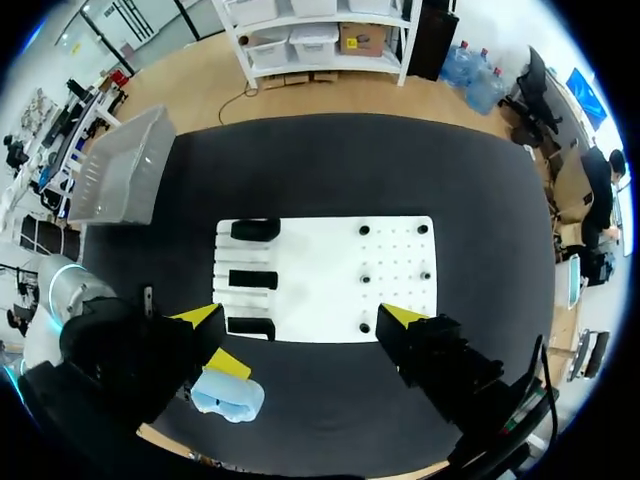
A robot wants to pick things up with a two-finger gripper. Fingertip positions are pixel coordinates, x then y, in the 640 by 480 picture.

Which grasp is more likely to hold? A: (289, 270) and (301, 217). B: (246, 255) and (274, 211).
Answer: B

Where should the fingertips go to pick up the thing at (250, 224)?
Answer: [[256, 251], [261, 215]]

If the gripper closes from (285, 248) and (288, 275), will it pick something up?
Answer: No

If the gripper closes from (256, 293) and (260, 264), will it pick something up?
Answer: Yes

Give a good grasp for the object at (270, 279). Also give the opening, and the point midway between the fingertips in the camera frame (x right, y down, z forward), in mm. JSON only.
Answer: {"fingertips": [[256, 295], [258, 263]], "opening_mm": 40, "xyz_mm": [-62, 56, 252]}

